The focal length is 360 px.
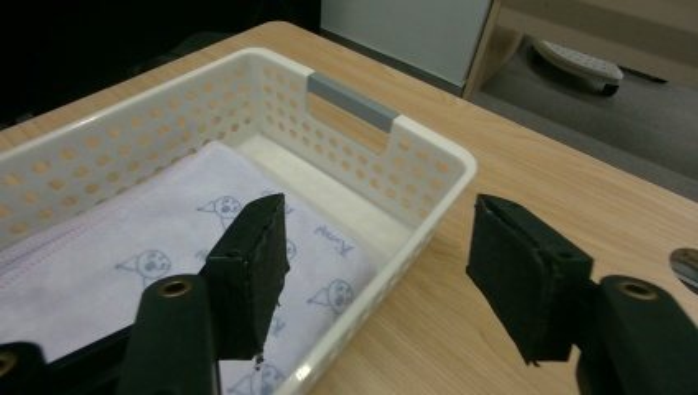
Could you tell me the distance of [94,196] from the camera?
9.66 inches

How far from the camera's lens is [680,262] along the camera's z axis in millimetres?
277

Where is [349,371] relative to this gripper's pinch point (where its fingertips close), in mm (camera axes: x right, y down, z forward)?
(-8, 96, 99)

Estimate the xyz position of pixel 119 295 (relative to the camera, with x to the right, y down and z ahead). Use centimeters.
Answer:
(-13.0, 5.6, 20.1)

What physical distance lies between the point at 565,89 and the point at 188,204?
1710 mm

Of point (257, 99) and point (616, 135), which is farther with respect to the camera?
point (616, 135)

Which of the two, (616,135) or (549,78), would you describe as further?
(549,78)

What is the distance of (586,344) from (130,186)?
0.287 meters

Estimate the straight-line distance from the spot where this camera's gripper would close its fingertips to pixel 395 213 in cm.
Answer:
16.9

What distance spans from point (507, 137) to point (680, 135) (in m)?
1.489

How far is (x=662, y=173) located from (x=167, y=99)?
60.23 inches

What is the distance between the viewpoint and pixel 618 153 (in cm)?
126.1

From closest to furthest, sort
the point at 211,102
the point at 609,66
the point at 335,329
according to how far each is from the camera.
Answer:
the point at 335,329 → the point at 211,102 → the point at 609,66

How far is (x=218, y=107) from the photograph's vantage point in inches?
11.41

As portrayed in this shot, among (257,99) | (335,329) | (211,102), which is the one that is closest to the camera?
(335,329)

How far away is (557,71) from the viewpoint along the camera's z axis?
5.293ft

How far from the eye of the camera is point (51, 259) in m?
0.210

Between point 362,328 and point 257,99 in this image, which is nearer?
point 362,328

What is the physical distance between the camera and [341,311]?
0.654 feet

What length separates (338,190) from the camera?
0.982 feet

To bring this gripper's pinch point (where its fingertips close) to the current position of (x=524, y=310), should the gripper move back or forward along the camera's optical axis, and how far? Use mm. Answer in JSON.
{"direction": "back", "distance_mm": 35}

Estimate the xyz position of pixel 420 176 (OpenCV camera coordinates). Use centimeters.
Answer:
(4.9, -1.4, 24.5)

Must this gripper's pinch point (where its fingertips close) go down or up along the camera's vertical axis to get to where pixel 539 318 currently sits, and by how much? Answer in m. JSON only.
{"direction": "down", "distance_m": 0.018}

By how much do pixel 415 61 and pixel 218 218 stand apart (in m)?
1.333

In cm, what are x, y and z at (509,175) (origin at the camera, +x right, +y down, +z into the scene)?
(14.9, -2.0, 33.0)

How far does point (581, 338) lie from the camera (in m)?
0.069

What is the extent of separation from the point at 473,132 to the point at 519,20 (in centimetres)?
102.1
